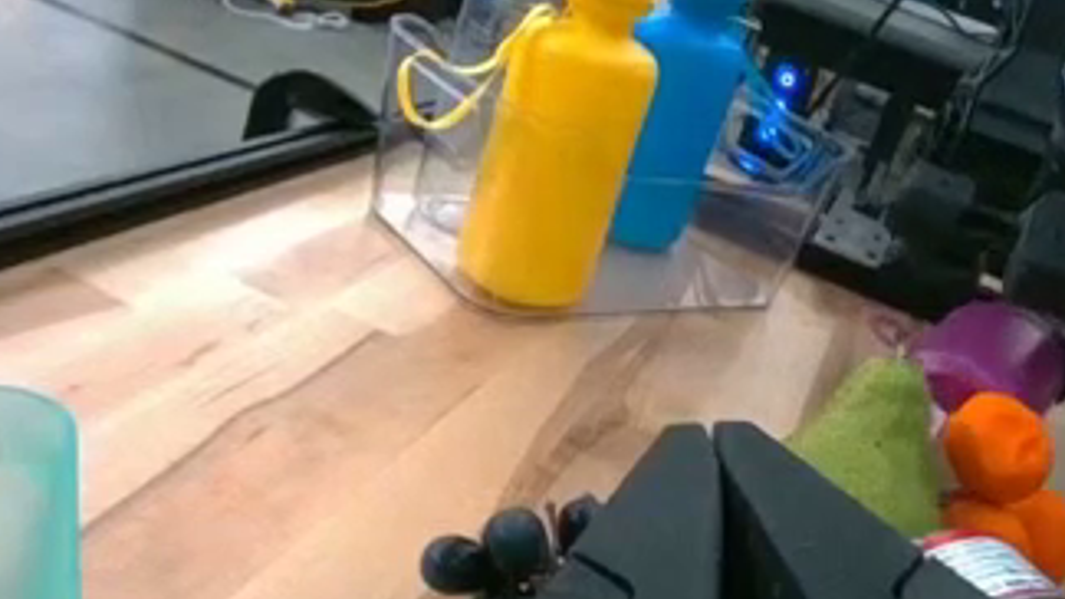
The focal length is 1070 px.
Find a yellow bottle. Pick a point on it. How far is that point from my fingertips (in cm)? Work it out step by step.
Where the fingertips would meet: at (716, 463), depth ~ 11.0 cm
Yellow bottle: at (583, 70), depth ~ 47.7 cm
Ahead = object depth - fingertip depth = 47.7 - 11.0 = 36.7 cm
Right of the fingertips ~ -2.5 cm
Down from the fingertips ~ -11.1 cm
Total distance = sqrt(ahead**2 + right**2 + down**2) = sqrt(36.7**2 + (-2.5)**2 + (-11.1)**2) = 38.4 cm
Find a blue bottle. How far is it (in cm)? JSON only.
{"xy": [691, 37], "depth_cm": 59.1}
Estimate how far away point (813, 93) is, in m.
1.12
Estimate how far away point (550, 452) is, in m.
0.43
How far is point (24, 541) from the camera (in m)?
0.27
